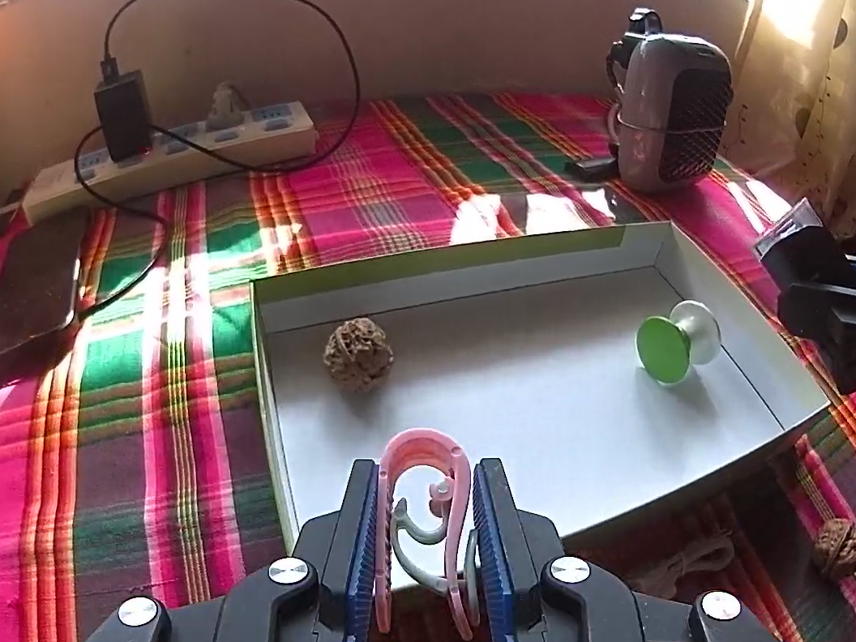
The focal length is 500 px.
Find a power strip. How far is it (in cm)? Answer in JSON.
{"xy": [166, 153], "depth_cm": 33.5}
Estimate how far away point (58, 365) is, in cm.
21.5
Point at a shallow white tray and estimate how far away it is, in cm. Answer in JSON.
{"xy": [507, 396], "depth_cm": 21.9}
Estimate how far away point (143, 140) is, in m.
0.334
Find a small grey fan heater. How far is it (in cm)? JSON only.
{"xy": [673, 109], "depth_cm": 30.3}
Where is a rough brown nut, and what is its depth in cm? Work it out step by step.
Position in the image: (358, 354)
Endpoints: (333, 379), (382, 329)
Size in the image = √((382 − 333)² + (379 − 329)²) = 70 px
Real size ≈ 2.9 cm
Distance from the camera = focal length × real size / size in the image = 500 × 2.9 / 70 = 20.7 cm
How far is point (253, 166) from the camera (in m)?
0.348
